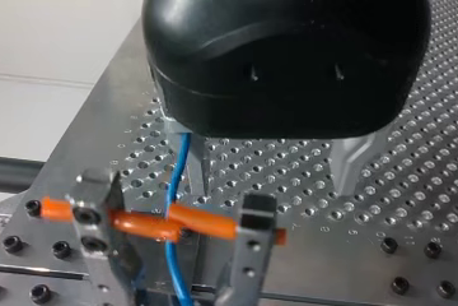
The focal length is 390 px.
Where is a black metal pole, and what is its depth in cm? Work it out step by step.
Pixel: (0, 175)
Edges: (2, 192), (6, 159)
Span in pixels = √((6 - 2)² + (192 - 159)²) = 33 px
Real span ≈ 2.8 cm
Distance = focal length × real span / span in pixels = 390 × 2.8 / 33 = 33.1 cm
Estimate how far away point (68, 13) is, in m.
1.34
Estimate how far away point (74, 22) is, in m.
1.36
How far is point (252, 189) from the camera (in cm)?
29.9
